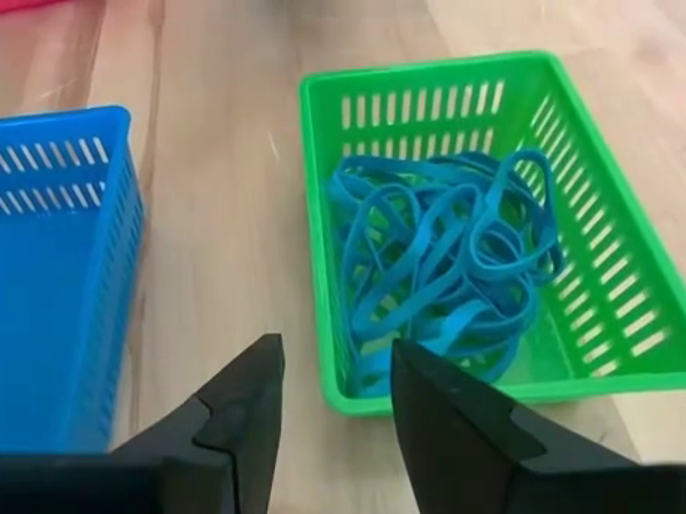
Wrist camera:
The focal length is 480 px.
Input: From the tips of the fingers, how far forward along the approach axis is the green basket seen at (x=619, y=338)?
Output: 5.3 cm.
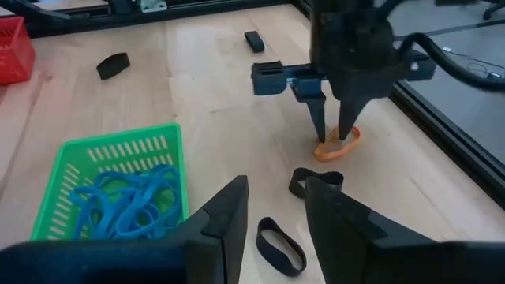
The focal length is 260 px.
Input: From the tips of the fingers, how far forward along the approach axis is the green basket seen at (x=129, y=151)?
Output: 14.2 cm.
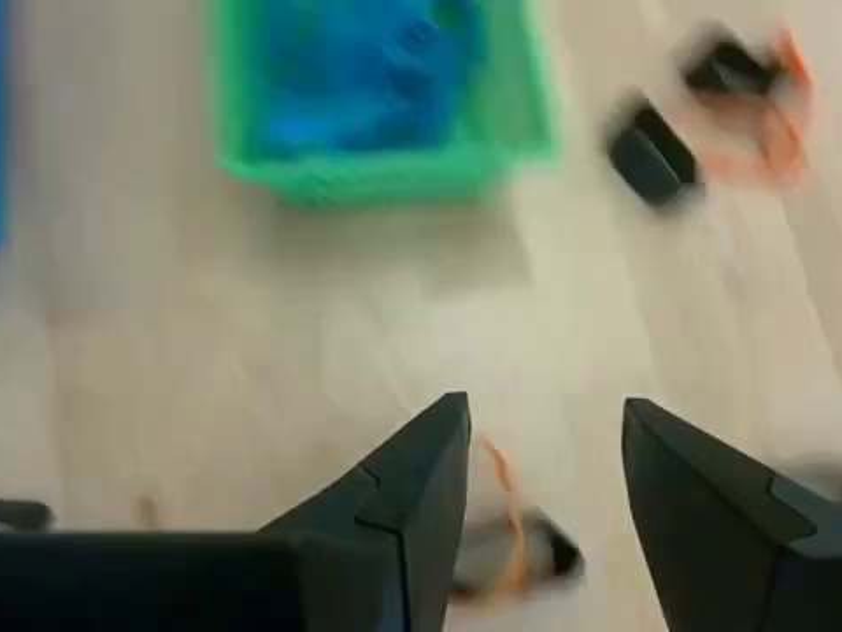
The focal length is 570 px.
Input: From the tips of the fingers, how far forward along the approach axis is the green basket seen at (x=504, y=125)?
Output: 15.5 cm.
